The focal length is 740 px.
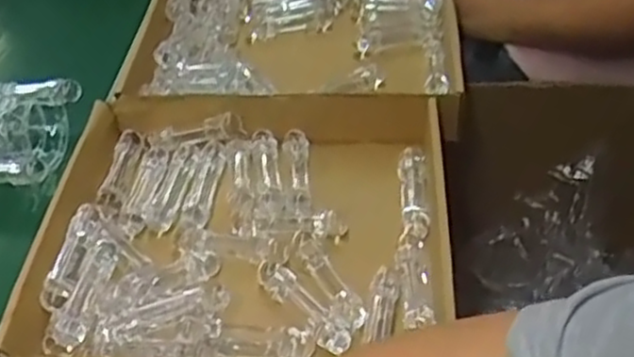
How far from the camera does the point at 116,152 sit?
0.676 metres

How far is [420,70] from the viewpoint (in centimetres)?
75.6

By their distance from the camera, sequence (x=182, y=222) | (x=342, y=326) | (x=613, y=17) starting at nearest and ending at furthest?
(x=342, y=326) → (x=182, y=222) → (x=613, y=17)

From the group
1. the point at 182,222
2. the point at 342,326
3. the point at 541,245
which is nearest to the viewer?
the point at 342,326

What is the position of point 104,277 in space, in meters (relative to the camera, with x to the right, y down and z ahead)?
(-0.163, 0.076, 0.568)

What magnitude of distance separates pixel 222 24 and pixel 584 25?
41.1 cm

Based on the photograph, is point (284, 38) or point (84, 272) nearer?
point (84, 272)

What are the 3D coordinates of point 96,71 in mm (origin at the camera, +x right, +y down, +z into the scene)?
(-437, -213, 1469)

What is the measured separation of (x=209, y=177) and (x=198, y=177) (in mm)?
10

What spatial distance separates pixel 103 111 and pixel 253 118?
13.8 cm

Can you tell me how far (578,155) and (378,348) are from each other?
1.746 ft

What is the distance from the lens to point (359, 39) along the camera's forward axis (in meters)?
0.785

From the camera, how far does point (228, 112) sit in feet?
2.195

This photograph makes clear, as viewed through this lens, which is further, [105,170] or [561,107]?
[561,107]

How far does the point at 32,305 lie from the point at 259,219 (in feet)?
0.610

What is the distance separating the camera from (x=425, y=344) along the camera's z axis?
16.39 inches

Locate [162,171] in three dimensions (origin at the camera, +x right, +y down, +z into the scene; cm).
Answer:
(-13.9, -0.6, 66.5)

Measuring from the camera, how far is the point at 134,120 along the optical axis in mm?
690

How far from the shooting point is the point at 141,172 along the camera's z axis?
66.4 cm

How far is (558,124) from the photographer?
2.797 ft

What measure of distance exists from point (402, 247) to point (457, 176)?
15.50 inches

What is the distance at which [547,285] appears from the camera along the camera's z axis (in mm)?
913
